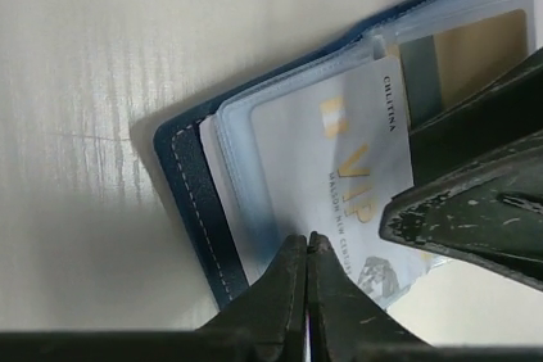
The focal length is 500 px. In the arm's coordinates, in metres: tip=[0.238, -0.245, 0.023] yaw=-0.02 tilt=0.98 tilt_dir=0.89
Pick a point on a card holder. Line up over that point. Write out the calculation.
Card holder: at (176, 143)
Spot straight below the gripper: (278, 238)
Gap right in the image ≈ -0.037 m
Gap up in the image ≈ 0.032 m
Image right, in the arm's axes = (cos(yaw), sin(yaw)) = (cos(-0.02), sin(-0.02)) = (1.000, -0.020)
Image up, in the arm's axes = (-sin(yaw), cos(yaw)) = (0.020, 1.000)
Move = gap right × image right + gap up × image up = -0.037 × (1.000, -0.020) + 0.032 × (0.020, 1.000) = (-0.036, 0.033) m
Goal = tip + move = (0.238, -0.245) + (-0.036, 0.033) = (0.202, -0.212) m
Length of the move = √((-0.036)² + 0.033²) = 0.049 m
Already lined up (within 0.02 m)? 0.049 ≥ 0.02, so no
